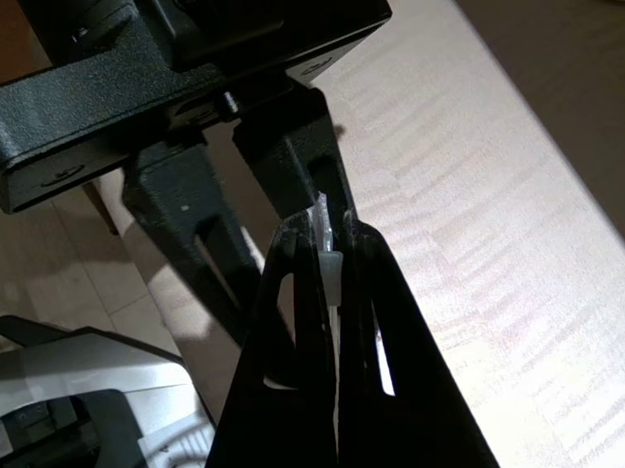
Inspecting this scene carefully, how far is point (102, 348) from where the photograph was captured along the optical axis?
0.736 meters

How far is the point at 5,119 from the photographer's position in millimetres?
97

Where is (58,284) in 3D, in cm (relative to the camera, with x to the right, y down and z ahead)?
(-50.4, 10.0, 101.0)

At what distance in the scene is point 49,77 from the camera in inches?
4.03

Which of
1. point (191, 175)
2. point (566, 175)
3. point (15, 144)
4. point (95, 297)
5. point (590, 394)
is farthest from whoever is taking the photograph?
point (95, 297)

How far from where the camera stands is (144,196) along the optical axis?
0.135m

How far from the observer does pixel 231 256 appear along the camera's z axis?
137 mm

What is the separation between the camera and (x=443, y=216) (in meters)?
0.261

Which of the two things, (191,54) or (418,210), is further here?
(418,210)

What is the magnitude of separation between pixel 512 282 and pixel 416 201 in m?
0.059

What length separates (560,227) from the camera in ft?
0.867

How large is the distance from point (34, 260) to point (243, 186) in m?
0.925

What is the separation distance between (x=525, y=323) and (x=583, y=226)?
58 mm

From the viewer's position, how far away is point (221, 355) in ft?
0.796

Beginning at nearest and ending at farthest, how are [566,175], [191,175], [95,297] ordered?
[191,175], [566,175], [95,297]

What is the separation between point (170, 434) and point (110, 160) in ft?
2.159

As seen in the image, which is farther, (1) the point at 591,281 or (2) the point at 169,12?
(1) the point at 591,281

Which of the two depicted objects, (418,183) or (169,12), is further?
(418,183)

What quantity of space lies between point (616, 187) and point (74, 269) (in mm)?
980

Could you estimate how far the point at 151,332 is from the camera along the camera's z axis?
0.996m

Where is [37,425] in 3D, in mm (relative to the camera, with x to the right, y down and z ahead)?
(-398, 277, 727)

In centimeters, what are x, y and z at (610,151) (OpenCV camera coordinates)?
(15.2, -4.2, 27.7)

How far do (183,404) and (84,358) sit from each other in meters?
0.158
